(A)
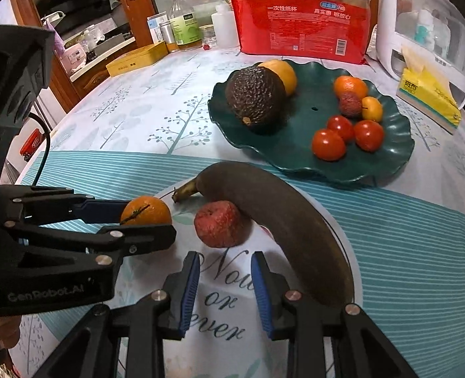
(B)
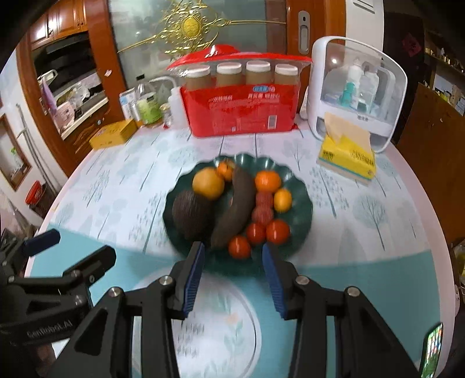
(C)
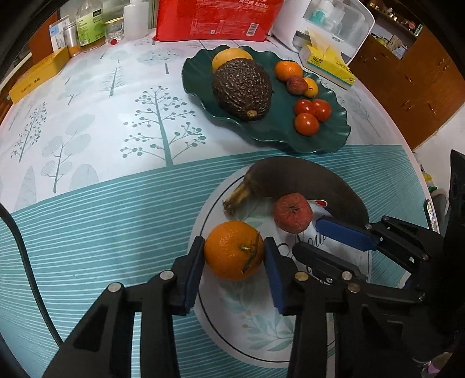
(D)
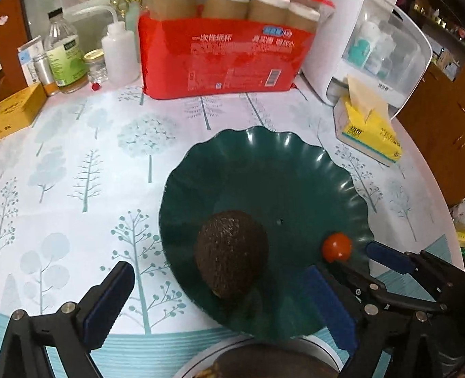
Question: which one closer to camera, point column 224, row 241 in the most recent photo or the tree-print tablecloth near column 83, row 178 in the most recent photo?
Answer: Point column 224, row 241 in the most recent photo is in front.

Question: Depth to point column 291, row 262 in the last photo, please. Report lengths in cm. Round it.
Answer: Point column 291, row 262 in the last photo sits about 20 centimeters away.

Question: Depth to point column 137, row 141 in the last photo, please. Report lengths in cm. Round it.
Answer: 26 centimeters or so.

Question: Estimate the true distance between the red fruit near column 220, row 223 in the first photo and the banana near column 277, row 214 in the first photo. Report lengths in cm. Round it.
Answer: Just about 3 centimeters.

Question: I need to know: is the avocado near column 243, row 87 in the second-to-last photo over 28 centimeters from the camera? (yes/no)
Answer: no

